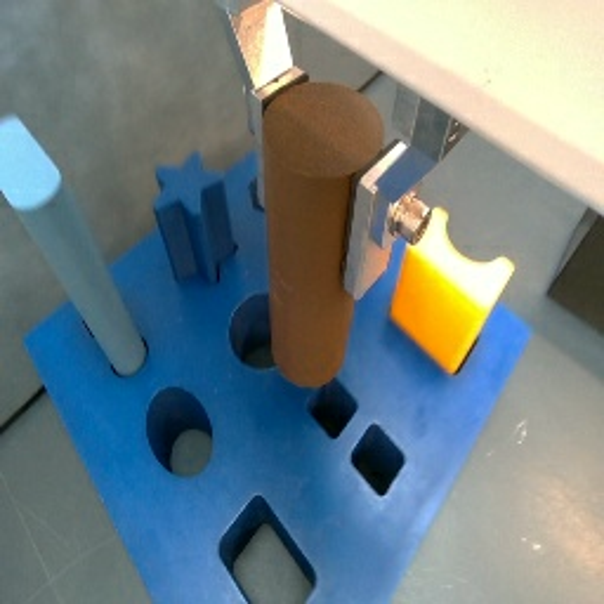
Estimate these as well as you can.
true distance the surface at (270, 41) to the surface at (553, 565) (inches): 10
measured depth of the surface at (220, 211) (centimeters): 23
